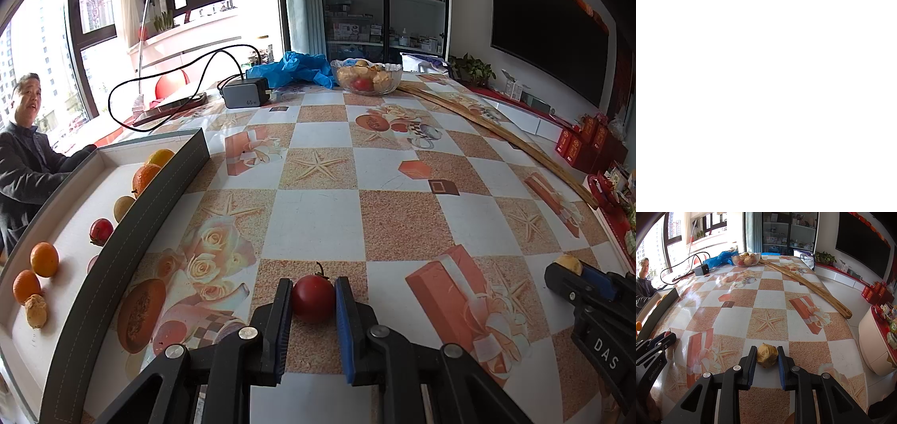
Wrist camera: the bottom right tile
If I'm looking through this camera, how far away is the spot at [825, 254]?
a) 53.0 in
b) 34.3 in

a

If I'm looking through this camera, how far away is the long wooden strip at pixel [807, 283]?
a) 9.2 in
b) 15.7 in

a

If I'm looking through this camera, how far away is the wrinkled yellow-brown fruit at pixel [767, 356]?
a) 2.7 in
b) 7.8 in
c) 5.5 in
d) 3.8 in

d

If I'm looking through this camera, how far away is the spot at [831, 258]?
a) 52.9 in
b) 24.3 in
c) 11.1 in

a

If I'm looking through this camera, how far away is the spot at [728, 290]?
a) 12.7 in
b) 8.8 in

b

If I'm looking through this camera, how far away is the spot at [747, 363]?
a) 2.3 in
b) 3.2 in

b

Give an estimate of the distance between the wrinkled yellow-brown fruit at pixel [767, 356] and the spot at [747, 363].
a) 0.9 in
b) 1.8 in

a

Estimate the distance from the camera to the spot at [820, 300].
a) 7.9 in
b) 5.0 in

a

